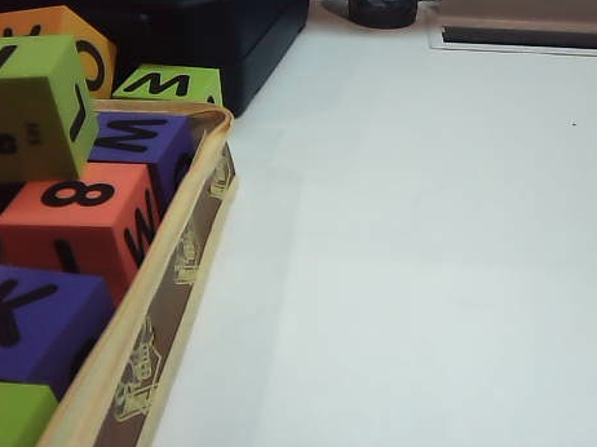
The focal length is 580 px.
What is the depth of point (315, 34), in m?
0.605
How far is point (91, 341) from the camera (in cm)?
21.4
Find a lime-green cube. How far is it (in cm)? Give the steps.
Position in the image: (9, 100)
Endpoints: (7, 38), (15, 181)
Apparent size = √((15 − 7)² + (181 − 38)²) = 143 px
True size ≈ 6.6 cm
Depth = focal length × true size ÷ apparent size = 580 × 6.6 ÷ 143 = 26.8 cm
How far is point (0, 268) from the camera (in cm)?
22.3
